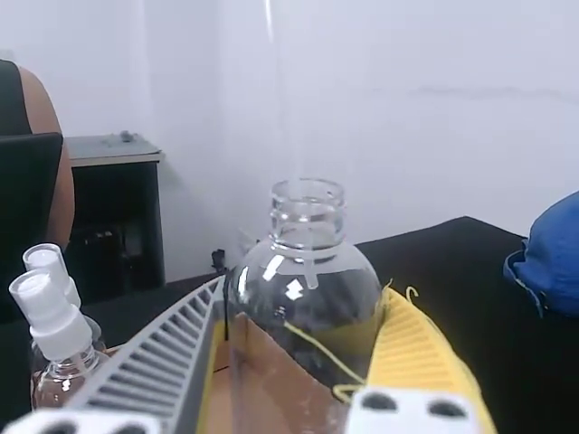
### Estimate the true distance between the uncapped bottle seen at (x=306, y=261) and the surface at (x=187, y=41).
1.51 m

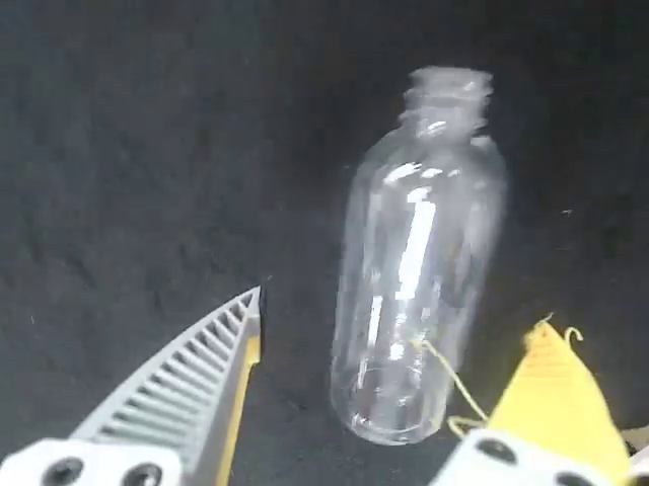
### Estimate the true distance between the surface at (x=640, y=174) and the surface at (x=321, y=116).
0.10 m

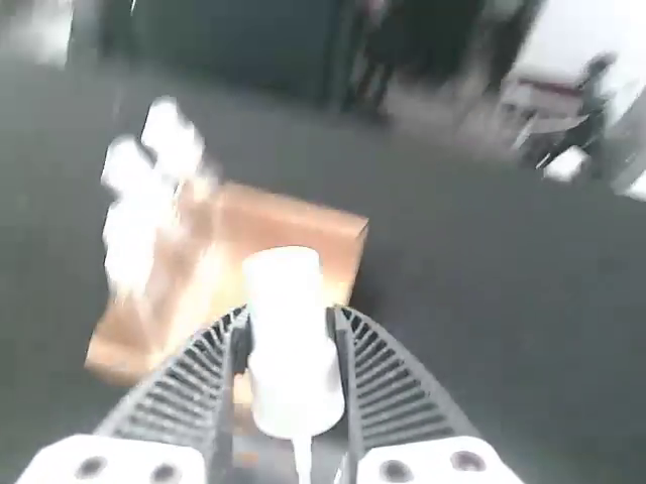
### Estimate the true distance between the surface at (x=549, y=303) and the box seen at (x=262, y=237).
0.24 m

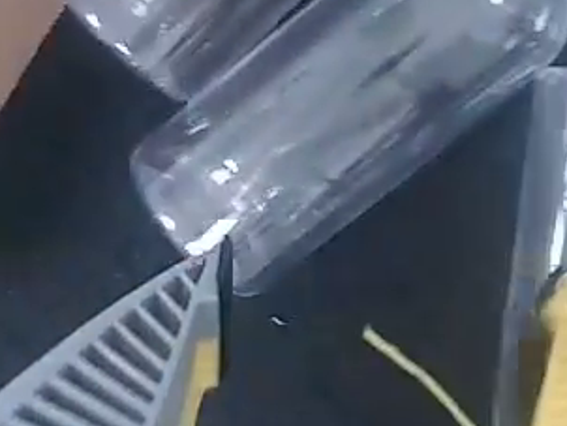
### Estimate the true distance between the surface at (x=453, y=256) and the surface at (x=490, y=254).
0.01 m

